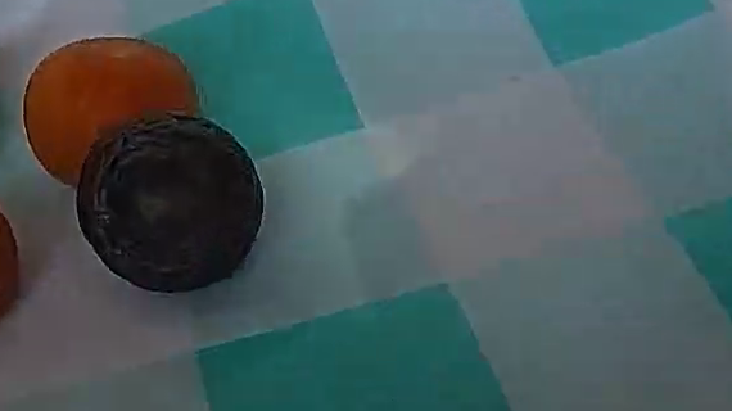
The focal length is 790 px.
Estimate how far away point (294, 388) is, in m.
0.157
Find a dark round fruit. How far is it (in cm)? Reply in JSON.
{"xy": [170, 201], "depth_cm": 16.3}
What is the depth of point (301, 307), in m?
0.171
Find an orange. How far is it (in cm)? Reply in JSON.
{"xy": [98, 85], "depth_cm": 18.0}
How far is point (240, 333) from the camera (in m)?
0.167
